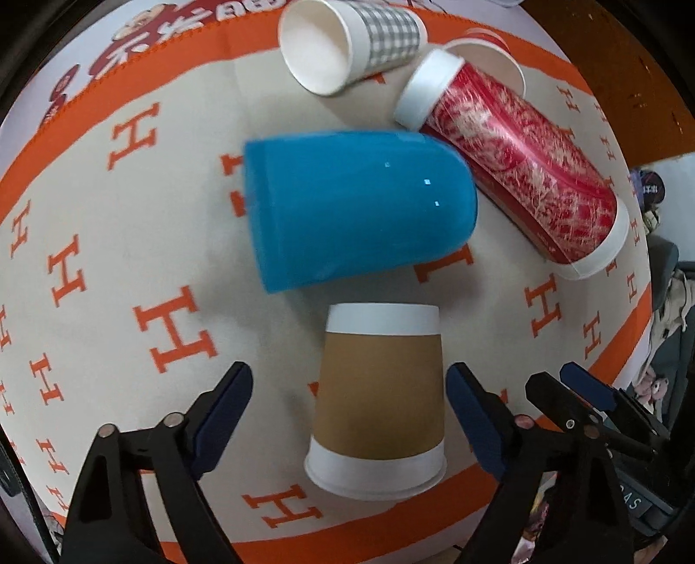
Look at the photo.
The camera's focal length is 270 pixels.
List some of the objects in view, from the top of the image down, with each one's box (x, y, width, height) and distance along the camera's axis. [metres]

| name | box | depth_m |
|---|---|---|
| red paper cup | [394, 50, 235, 230] | 0.119 |
| blue plastic cup | [245, 131, 232, 162] | 0.100 |
| brown paper cup | [305, 303, 141, 197] | 0.101 |

